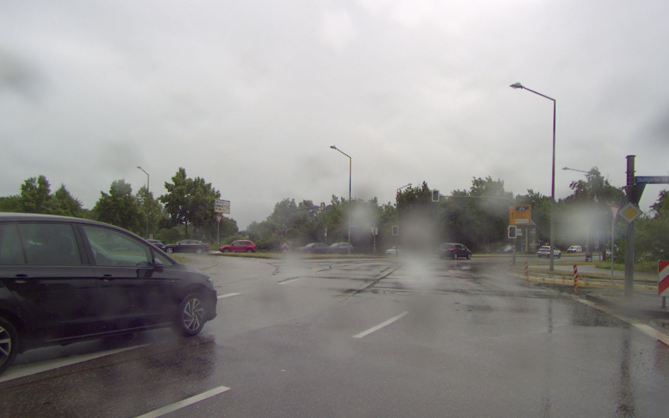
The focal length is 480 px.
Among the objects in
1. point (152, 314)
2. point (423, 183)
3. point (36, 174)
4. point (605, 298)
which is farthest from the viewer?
point (423, 183)

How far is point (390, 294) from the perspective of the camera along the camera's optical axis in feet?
39.5

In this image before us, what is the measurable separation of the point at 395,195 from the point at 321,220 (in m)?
14.2

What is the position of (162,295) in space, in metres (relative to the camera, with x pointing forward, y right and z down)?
(6.08, -2.25, 1.09)

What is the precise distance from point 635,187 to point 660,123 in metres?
1.67

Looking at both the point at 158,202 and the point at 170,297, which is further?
the point at 158,202

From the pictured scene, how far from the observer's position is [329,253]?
41.0 meters

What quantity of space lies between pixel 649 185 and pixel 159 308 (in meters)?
12.8

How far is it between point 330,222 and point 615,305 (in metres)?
59.4

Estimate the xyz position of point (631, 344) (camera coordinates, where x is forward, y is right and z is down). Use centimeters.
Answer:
(1109, 657, 291)

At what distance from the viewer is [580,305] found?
11731 mm

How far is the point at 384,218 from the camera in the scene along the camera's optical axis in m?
71.3

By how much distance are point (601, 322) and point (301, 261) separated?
2570cm

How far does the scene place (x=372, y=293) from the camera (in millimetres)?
12154

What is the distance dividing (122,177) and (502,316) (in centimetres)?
4898

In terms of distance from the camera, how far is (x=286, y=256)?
35369mm

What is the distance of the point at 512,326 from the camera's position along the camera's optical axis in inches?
1524

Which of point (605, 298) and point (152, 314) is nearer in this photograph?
point (152, 314)

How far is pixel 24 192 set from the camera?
5767 cm

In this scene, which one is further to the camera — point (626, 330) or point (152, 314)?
point (626, 330)

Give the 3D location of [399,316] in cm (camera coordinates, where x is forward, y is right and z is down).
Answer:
(881, 117, 190)

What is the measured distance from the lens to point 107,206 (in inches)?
2345

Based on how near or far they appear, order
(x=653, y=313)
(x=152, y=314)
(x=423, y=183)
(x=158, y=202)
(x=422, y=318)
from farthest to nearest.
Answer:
(x=423, y=183) → (x=158, y=202) → (x=653, y=313) → (x=422, y=318) → (x=152, y=314)
